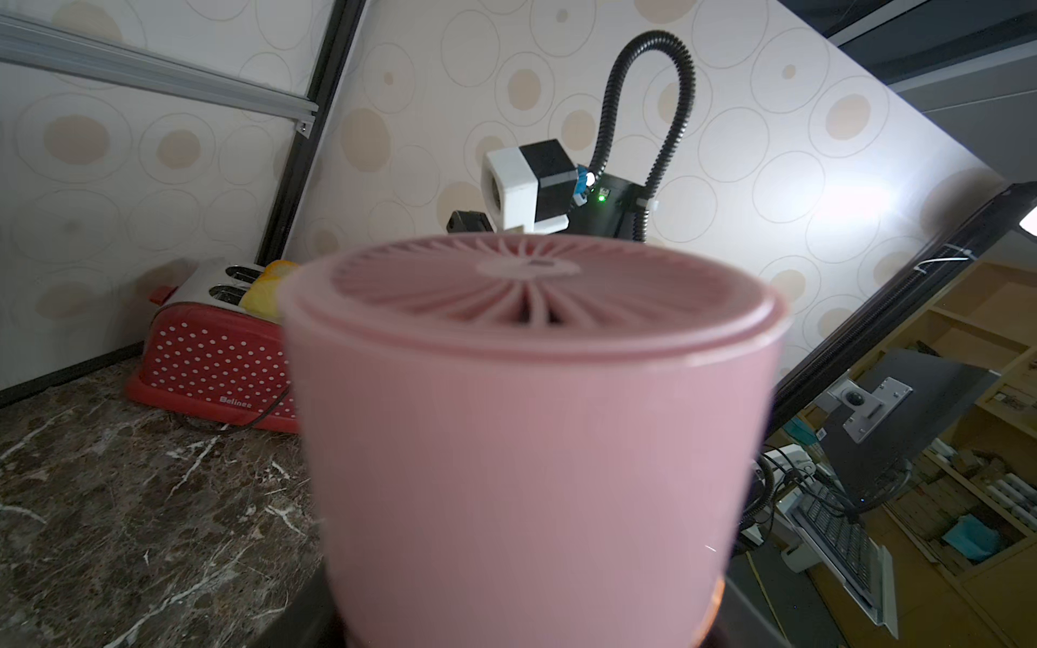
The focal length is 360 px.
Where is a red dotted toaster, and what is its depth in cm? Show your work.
Pixel: (220, 360)
Opposite edges: (211, 420), (217, 258)
Span in pixels = sqrt((217 - 211)^2 + (420 - 258)^2) = 162 px
Actual span ≈ 24.3 cm
Depth = focal length * actual span / span in pixels = 360 * 24.3 / 162 = 54.0 cm
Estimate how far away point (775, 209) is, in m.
0.612
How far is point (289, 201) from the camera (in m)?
0.743
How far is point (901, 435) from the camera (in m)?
0.533
